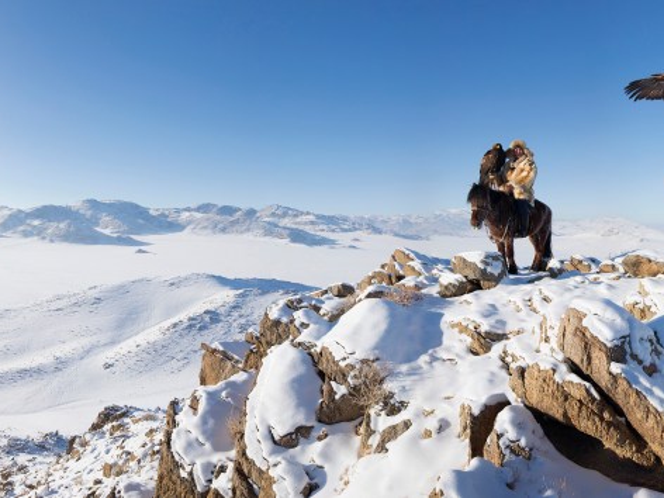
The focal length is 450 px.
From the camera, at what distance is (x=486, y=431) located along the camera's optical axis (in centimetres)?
588

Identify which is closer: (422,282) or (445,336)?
(445,336)

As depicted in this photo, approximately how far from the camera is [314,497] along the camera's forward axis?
20.6 feet

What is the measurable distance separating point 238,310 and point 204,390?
54978mm

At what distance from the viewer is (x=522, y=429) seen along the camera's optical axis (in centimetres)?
551

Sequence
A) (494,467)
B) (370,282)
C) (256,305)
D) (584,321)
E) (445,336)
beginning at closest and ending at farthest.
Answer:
1. (494,467)
2. (584,321)
3. (445,336)
4. (370,282)
5. (256,305)

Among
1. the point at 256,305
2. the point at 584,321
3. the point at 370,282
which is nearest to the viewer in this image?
the point at 584,321

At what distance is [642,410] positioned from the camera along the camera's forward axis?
212 inches

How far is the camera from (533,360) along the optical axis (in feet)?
20.1

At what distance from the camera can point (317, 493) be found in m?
6.34

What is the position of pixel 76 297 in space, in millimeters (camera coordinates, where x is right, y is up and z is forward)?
(-42824, -8319, 78983)

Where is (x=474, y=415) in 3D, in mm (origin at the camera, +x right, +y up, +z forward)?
(1915, -2226, 5935)

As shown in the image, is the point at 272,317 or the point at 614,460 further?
the point at 272,317

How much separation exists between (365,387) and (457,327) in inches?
85.4

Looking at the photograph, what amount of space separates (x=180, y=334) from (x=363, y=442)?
50.8m

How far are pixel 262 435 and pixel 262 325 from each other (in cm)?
310

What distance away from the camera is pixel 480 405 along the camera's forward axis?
6027 mm

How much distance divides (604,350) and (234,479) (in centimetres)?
577

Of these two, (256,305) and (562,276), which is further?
(256,305)

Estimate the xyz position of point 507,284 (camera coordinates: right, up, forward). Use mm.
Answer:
(3858, -800, 9731)

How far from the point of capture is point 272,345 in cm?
962

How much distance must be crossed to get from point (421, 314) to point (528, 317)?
6.36 ft

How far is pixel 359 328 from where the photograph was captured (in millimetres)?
8060
